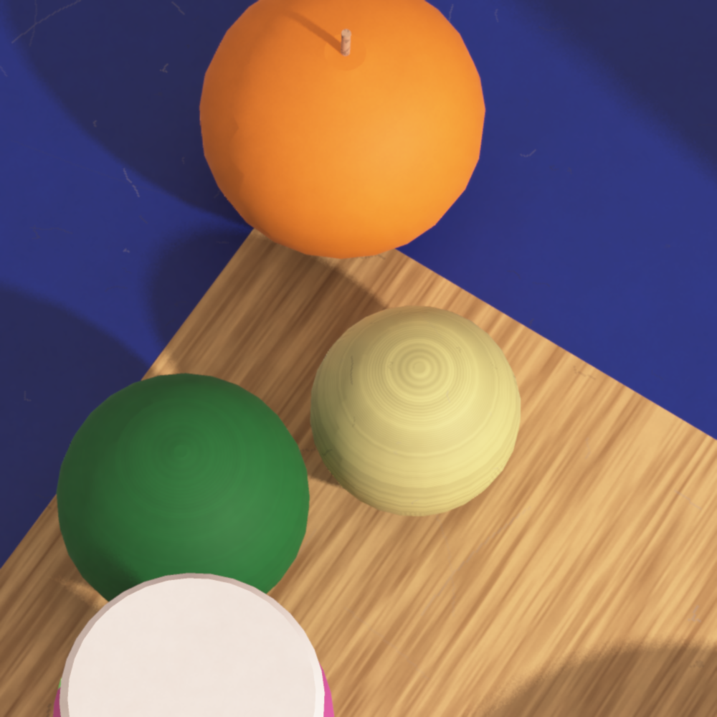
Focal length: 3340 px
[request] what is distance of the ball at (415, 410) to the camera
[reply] 0.871 meters
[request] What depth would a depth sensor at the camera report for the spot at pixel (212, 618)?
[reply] 0.772 meters
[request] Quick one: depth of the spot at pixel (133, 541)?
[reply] 0.851 meters
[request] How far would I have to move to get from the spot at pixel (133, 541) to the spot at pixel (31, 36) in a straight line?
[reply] 0.191 meters
